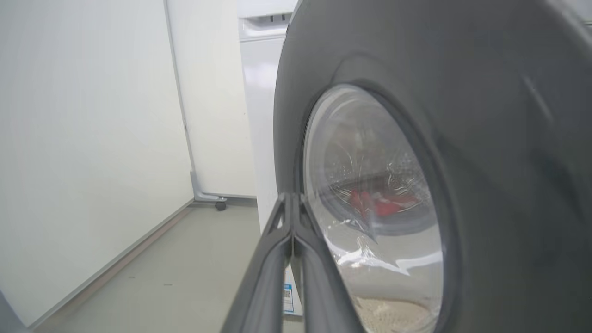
Input: I'm checking: point (86,206) further than 1500 mm from the camera?
Output: no
Input: I want to know how far point (183,66) is from point (211,212). [mm]
Output: 728
Input: Of point (253,101) and point (173,100), which lies nearer to the camera?
Output: point (253,101)
Input: Please give distance of point (253,101) from point (130,38). [mm]
Output: 690
Input: Give the depth of point (183,66) relative to the camera. [mm]
Output: 997
Input: Can you tell how far point (130,38) is from the camera (mm)?
Output: 775
